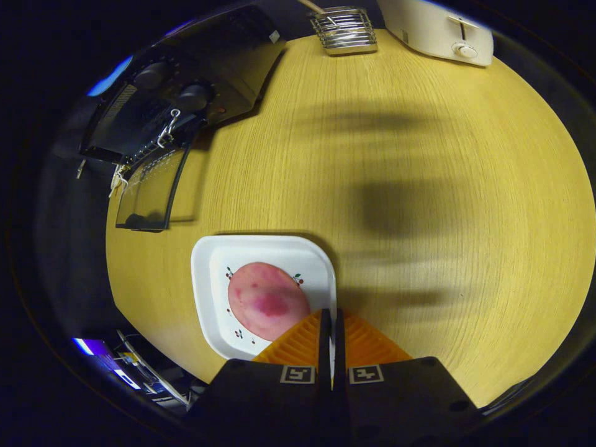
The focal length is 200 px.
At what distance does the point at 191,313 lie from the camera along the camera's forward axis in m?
0.215

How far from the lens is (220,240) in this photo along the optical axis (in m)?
0.179

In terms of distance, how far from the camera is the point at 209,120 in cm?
21.0

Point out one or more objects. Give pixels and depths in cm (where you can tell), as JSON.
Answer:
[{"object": "white toaster", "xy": [438, 31]}, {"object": "white square plate", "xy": [212, 273], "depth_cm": 19.3}, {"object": "worktop", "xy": [429, 186], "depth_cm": 12.7}, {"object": "toaster oven", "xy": [180, 99]}, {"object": "food", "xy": [266, 300], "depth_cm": 15.7}, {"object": "wire rack", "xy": [344, 30]}]

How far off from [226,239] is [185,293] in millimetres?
133

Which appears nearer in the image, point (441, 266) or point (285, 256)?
point (441, 266)

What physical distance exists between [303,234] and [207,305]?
0.470ft

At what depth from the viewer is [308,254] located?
0.496ft

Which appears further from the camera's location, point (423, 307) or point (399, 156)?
point (399, 156)

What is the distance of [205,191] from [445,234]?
24.9 cm

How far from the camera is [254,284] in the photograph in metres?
0.165

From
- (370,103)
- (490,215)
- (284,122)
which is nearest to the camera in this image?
(490,215)

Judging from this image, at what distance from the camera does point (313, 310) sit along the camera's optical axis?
147mm

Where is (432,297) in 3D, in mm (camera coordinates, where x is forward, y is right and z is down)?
(111, 95, 63)

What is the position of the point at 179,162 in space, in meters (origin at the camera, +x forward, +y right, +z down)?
(0.267, -0.199, -0.111)

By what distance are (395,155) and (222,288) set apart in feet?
0.710

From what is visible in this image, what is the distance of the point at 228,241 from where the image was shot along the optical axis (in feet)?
0.578

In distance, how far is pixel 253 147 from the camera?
202 millimetres
